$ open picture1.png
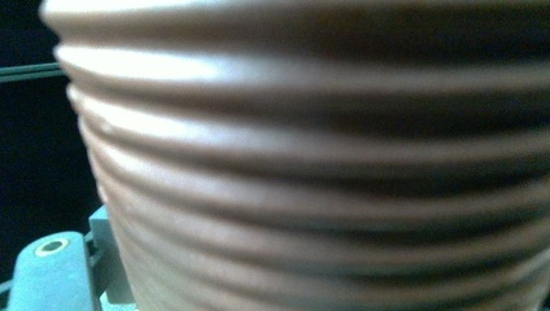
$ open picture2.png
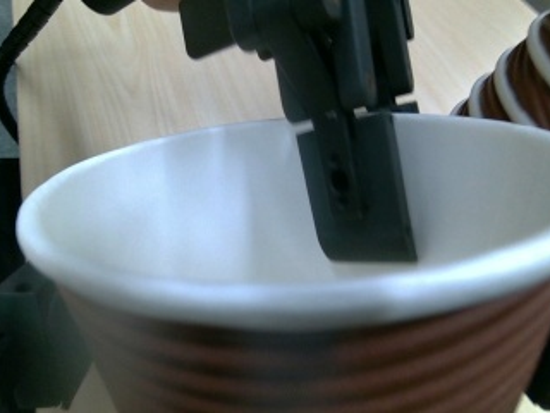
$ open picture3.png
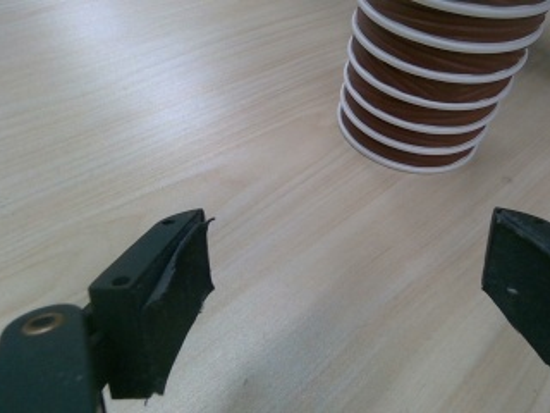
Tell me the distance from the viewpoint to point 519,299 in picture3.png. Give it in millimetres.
80 millimeters
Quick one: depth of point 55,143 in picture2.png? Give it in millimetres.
214 millimeters
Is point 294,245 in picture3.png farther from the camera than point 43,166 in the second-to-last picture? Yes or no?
No
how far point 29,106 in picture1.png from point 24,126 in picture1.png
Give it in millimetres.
67 millimeters
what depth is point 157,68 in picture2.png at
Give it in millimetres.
272 millimeters
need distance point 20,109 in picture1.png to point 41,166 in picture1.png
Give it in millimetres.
202 millimeters
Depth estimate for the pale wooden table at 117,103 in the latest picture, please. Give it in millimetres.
240 millimeters
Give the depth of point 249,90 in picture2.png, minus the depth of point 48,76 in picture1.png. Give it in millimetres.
-630 millimeters
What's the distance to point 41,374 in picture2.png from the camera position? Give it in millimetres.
68 millimeters
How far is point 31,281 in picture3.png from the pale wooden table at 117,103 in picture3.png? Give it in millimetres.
120 millimeters
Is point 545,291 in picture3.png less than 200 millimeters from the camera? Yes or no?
Yes
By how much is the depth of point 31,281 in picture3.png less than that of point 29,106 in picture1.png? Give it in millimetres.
737 millimeters
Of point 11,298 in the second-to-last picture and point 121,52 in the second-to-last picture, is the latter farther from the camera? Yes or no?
Yes
